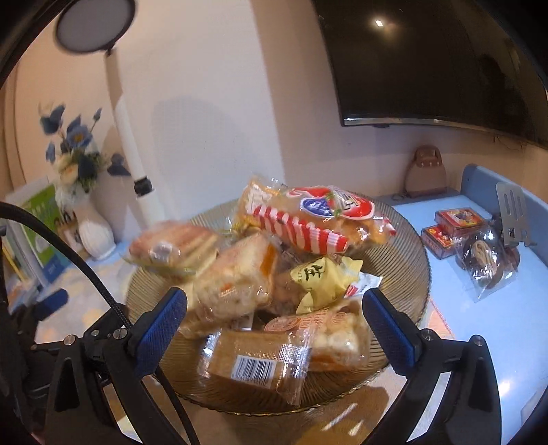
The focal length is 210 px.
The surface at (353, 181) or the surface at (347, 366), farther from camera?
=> the surface at (353, 181)
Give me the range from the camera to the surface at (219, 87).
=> around 307 mm
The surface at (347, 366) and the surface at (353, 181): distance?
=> around 361 mm
